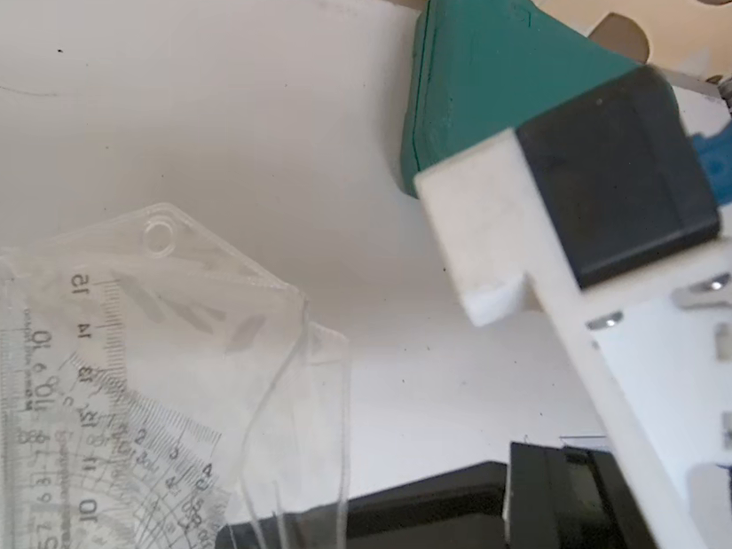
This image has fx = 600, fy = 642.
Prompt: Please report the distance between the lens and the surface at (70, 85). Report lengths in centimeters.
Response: 35.0 centimeters

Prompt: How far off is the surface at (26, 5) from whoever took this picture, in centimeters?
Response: 35.4 centimeters

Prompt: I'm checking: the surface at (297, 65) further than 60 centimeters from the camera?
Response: no

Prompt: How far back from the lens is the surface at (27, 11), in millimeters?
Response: 353 millimeters

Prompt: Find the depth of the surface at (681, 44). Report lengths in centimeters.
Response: 68.1 centimeters

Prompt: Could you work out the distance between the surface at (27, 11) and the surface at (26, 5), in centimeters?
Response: 0.5 centimeters

